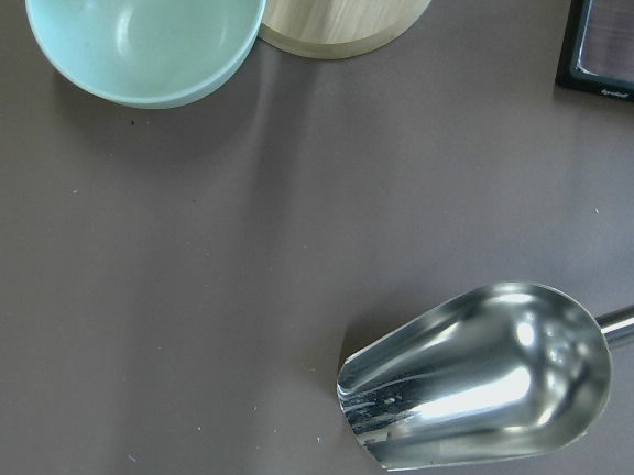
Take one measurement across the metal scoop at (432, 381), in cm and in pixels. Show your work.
Real size ~ 15.2 cm
Edge pixels: (338, 395), (609, 356)
Size in the image = sqrt((609 - 338)**2 + (395 - 356)**2) = 274 px
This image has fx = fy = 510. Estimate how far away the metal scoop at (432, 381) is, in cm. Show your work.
Depth = focal length * real size / size in the image = 510 * 15.2 / 274 = 28.3 cm
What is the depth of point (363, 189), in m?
0.33
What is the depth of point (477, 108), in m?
0.33
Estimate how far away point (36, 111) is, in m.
0.34
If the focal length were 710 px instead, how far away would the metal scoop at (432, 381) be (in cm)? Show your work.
Depth = focal length * real size / size in the image = 710 * 15.2 / 274 = 39.4 cm
